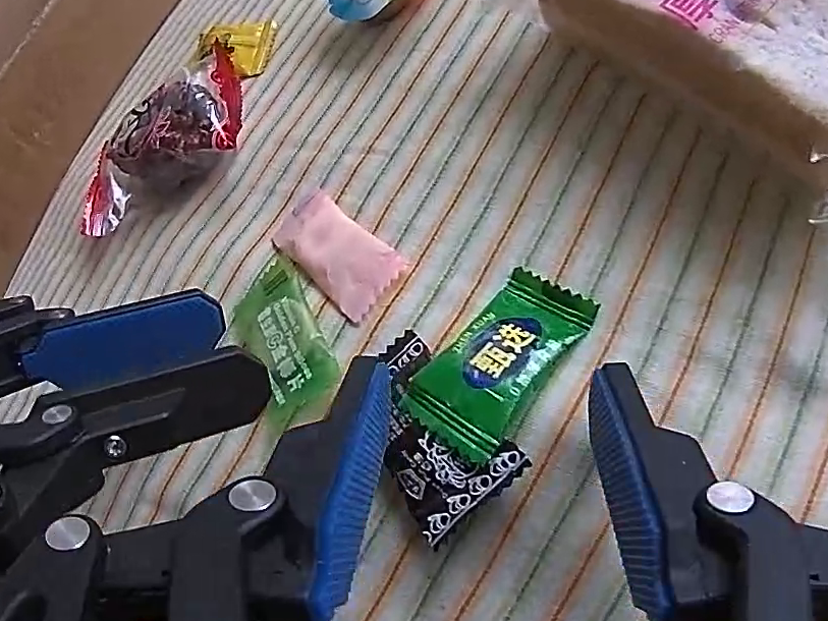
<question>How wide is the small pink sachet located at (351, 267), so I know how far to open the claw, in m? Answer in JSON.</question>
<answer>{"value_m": 0.020}</answer>
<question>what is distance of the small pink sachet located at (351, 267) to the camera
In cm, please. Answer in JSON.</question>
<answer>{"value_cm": 16.9}</answer>
